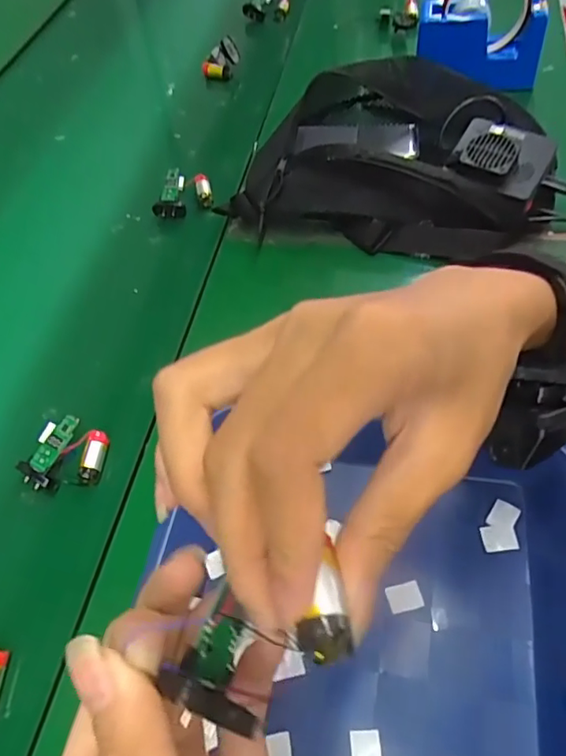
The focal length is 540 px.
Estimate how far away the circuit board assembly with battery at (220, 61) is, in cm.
69.9
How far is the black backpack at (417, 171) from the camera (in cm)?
50.9
